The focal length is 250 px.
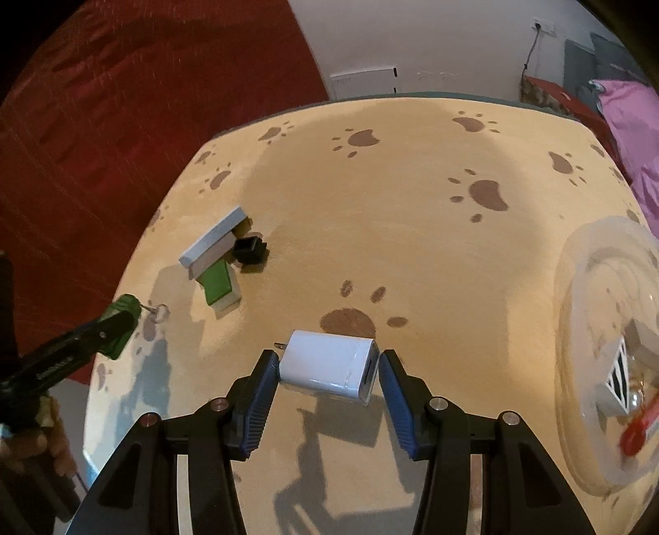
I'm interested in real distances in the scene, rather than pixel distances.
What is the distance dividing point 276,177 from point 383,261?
0.181 m

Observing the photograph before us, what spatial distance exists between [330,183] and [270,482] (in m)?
0.275

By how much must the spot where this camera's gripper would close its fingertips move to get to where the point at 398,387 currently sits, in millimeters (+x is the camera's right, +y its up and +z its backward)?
(23, 2, 45)

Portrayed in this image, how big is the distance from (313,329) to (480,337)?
11.9 cm

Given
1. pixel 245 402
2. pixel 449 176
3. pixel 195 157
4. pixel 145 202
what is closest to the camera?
pixel 245 402

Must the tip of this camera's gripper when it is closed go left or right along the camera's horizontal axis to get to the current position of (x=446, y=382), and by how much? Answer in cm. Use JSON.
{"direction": "right", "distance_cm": 7.2}

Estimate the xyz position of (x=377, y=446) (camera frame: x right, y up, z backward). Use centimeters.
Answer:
(2.9, -9.8, -13.7)

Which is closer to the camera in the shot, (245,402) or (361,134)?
(245,402)

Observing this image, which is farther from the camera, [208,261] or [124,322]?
[208,261]

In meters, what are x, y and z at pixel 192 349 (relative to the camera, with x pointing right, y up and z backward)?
(-0.132, -0.056, -0.212)

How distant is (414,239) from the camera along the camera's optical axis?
0.193 metres

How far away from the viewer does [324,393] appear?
0.109m

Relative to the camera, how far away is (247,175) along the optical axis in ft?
1.017

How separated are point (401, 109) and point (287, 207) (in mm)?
228

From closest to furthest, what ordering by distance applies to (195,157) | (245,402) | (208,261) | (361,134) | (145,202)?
(245,402), (208,261), (361,134), (145,202), (195,157)

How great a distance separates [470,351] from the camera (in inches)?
5.73

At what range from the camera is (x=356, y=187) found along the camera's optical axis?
23.5 cm

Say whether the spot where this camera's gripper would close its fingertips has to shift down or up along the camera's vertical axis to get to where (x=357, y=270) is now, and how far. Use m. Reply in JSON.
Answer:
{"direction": "up", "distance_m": 0.052}

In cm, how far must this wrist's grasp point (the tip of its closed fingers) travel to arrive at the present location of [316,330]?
5.7

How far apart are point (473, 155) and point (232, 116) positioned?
63.7 centimetres

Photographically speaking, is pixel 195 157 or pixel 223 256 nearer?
pixel 223 256

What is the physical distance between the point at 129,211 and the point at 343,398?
0.468 m

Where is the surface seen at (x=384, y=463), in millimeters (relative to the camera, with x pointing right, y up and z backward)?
(34, -109, -131)

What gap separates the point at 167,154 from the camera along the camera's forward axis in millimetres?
384

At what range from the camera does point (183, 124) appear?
402 mm

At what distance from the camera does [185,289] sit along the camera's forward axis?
250mm

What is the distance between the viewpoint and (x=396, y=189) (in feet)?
0.722
